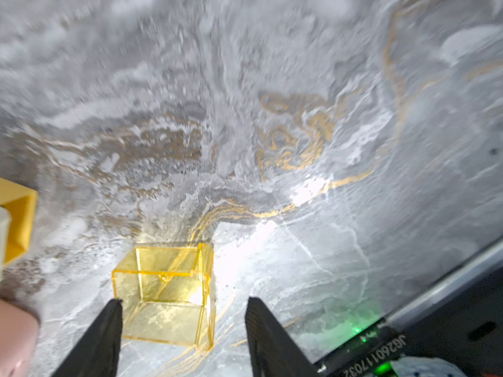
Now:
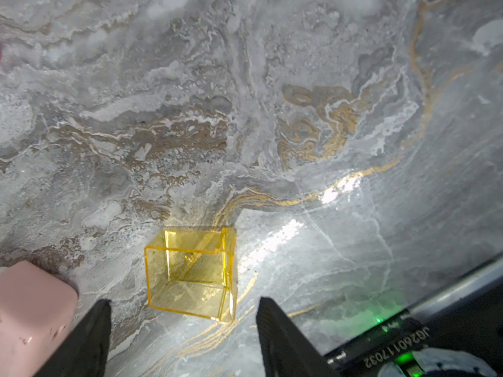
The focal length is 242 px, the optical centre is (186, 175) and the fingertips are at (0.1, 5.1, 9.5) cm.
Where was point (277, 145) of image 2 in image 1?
[254, 154]
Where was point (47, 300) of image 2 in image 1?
[0, 335]
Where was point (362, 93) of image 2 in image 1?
[338, 101]
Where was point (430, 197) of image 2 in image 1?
[404, 206]
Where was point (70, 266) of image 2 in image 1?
[29, 291]
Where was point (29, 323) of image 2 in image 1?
out of view
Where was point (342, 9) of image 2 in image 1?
[317, 14]
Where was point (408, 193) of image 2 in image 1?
[383, 202]
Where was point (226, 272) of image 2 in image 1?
[203, 290]
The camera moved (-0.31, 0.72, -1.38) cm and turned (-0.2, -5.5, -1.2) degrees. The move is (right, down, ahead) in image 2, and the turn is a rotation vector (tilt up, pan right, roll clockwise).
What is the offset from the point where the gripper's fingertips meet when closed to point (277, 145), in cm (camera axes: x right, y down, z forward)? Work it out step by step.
In image 1: (254, 154)
Lens distortion: small
With the camera's turn undone = (254, 154) rotated by (0.2, 5.5, 1.2) degrees = (280, 154)
Shift in y = 154 - 145 = 9 px, too small to triangulate
Depth ~ 16.2 cm
Right of the camera = (x - centre x) * depth / focal length = (277 - 186) * 16.2 / 242 = 6.1 cm
Down from the camera = (y - centre y) * depth / focal length = (145 - 175) * 16.2 / 242 = -2.0 cm
From the fingertips = (right, down, depth) - fingertips = (6.1, -2.0, 16.2) - (0.1, 5.1, 9.5) = (6.0, -7.1, 6.7) cm
Between the fingers? no
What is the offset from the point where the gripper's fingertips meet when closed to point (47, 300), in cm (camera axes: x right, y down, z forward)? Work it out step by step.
In image 1: (0, 335)
Lens distortion: small
With the camera's turn undone = (0, 335) rotated by (0.2, 5.5, 1.2) degrees = (32, 320)
Shift in y = 320 - 300 = 20 px
Pixels from centre = 320 - 175 = 145 px
Depth = (focal length * move down - pixels from centre * move ahead) / shift = (242 * 0.72 - 145 * (-1.38)) / 20 = (174.24 - (-200.1)) / 20 = 374.34 / 20 = 18.7 cm
Right of the camera ~ -10.8 cm
Down from the camera ~ 9.0 cm
From the fingertips = (right, down, depth) - fingertips = (-10.8, 9.0, 18.7) - (0.1, 5.1, 9.5) = (-10.9, 3.9, 9.2) cm
Between the fingers? no
